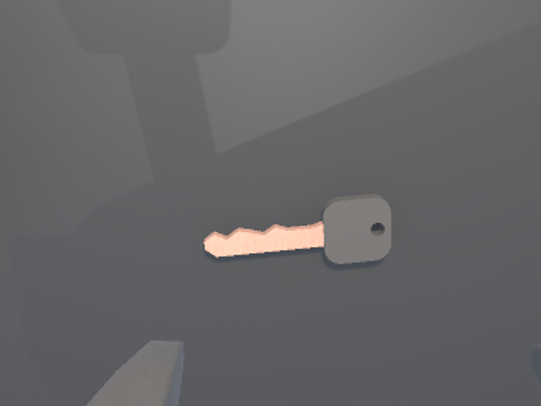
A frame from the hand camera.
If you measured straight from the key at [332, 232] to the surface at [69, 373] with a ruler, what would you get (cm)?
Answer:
9.2
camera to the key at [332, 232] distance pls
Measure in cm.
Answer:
16.6
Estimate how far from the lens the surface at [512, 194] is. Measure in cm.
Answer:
17.0
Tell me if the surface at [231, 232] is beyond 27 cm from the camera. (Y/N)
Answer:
N
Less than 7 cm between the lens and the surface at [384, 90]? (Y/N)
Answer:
N
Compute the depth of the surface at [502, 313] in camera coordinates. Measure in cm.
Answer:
18.2
